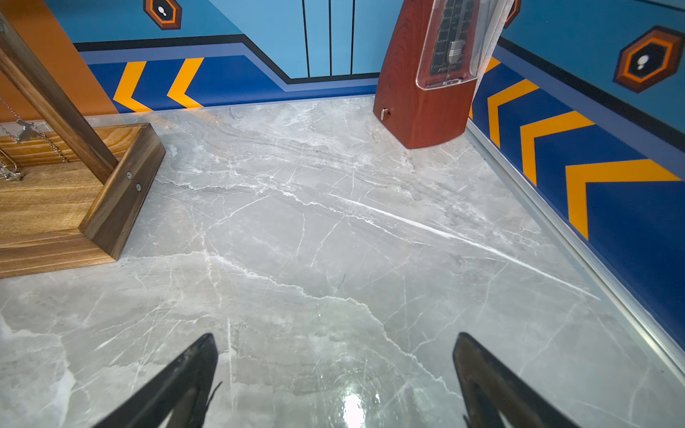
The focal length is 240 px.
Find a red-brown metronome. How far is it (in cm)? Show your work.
Location: (423, 92)
Opposite edges: (388, 47), (480, 81)
Size in the image = sqrt((480 - 388)^2 + (81 - 47)^2) = 98 px
True size ≈ 11.3 cm
Depth = focal length * true size / size in the image = 240 * 11.3 / 98 = 27.7 cm
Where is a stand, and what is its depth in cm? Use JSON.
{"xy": [122, 199], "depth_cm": 22.3}
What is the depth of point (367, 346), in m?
0.16
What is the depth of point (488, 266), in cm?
19.9
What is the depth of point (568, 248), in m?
0.21
